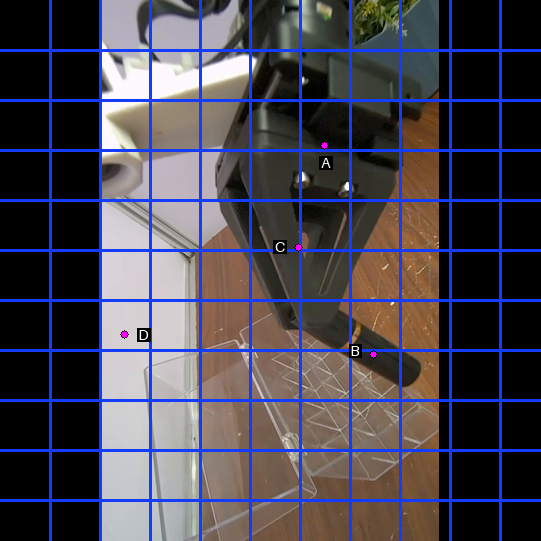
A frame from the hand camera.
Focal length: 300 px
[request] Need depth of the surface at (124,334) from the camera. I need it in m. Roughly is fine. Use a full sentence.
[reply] In this image, the depth of the surface at (124,334) is roughly 0.53 m.
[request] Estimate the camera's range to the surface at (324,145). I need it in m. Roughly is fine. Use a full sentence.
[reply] The z-distance from the camera to the surface at (324,145) is 0.14 m.
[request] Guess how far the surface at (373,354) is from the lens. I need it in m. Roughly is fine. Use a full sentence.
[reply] The camera sees the surface at (373,354) at a depth of 0.15 m.
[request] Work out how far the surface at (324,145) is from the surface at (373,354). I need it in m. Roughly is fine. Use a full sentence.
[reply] Measured point to point, the surface at (324,145) and the surface at (373,354) are 0.10 m apart.
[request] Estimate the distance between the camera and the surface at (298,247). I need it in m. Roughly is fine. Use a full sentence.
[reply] In this image, the depth of the surface at (298,247) is roughly 0.14 m.
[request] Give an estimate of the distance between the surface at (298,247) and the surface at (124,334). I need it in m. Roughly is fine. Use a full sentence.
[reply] The surface at (124,334) lies at a distance from the surface at (298,247) of about 0.48 m.
